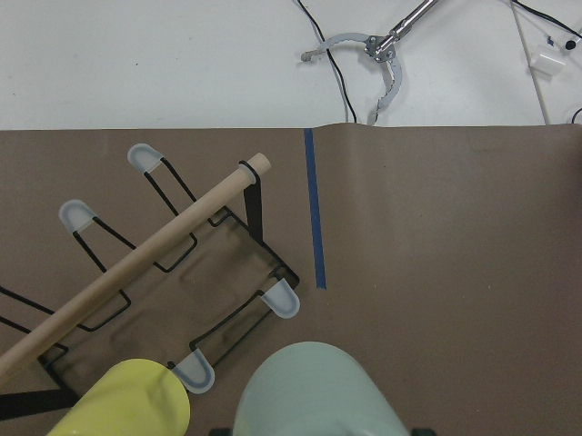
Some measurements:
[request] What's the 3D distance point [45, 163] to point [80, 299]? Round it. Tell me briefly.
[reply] distance from point [45, 163] to point [80, 299] is roughly 28 cm
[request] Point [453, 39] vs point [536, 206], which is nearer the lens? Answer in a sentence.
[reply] Point [453, 39] and point [536, 206] differ in depth, and the closer of them is point [536, 206].
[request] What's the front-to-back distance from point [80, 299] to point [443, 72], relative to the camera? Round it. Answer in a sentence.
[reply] How much farther point [443, 72] is than point [80, 299] from the camera: 43 cm.
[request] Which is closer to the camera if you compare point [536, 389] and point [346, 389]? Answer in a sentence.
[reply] In this photo, of point [536, 389] and point [346, 389], the one closer to the camera is point [346, 389].
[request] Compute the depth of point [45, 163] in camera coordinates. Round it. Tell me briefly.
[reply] The photo places point [45, 163] at a depth of 47 cm.
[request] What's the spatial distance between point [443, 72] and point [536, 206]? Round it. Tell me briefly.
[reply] Between point [443, 72] and point [536, 206], the distance is 29 cm.
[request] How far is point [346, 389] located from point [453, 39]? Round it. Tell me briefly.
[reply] Between point [346, 389] and point [453, 39], the distance is 71 cm.
